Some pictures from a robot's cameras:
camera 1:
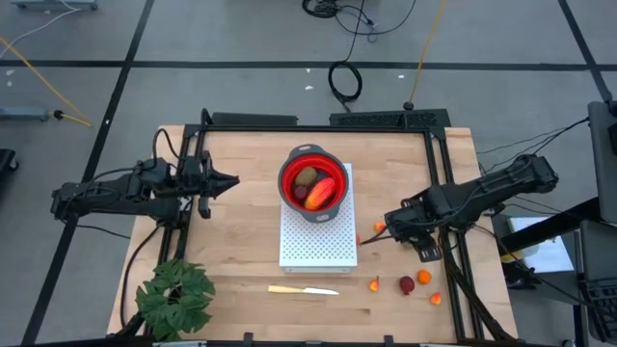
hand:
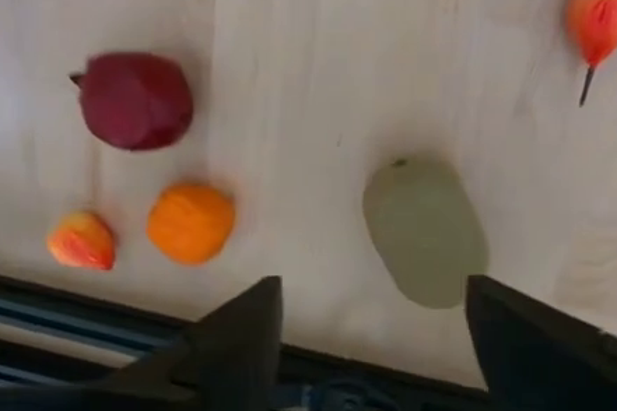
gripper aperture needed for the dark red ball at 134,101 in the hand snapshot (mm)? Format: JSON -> {"answer_mm": 47}
